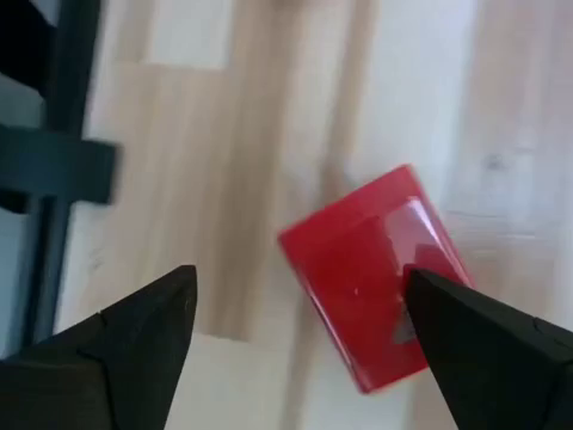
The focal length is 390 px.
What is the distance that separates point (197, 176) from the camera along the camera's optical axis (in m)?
0.15

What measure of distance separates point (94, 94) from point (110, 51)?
18 millimetres

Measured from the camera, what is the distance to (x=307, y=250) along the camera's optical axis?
108mm

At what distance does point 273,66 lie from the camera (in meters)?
0.14

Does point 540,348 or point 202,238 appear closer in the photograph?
point 540,348

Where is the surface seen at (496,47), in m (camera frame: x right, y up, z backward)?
(0.072, 0.058, -0.136)

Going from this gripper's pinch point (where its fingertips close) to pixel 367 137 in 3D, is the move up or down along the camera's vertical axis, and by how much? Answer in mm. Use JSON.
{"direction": "up", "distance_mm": 47}

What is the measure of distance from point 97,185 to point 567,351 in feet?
0.49

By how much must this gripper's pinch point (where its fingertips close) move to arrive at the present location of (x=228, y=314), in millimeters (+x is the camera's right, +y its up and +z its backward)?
(-27, -18, -36)

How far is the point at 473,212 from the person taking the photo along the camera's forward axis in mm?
136

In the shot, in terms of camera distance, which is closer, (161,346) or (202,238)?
(161,346)

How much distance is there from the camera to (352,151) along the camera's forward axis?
14.1 cm

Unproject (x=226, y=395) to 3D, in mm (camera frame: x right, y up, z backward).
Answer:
(-23, -69, -145)

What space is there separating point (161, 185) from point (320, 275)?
7.6cm

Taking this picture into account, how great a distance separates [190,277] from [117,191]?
0.07m

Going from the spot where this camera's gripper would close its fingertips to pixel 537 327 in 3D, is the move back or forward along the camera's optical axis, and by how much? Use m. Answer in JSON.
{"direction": "back", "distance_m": 0.037}

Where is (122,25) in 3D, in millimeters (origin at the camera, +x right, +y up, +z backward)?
(-66, 76, -152)

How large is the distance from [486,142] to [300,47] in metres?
0.07

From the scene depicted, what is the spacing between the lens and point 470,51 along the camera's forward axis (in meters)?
0.14

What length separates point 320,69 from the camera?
14.3cm

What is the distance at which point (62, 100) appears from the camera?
15.2 centimetres

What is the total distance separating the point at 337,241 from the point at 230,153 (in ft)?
0.20

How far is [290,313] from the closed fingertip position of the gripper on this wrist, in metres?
0.04

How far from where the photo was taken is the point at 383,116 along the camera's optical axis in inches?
5.51

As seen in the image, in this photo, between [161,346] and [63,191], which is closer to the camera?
[161,346]
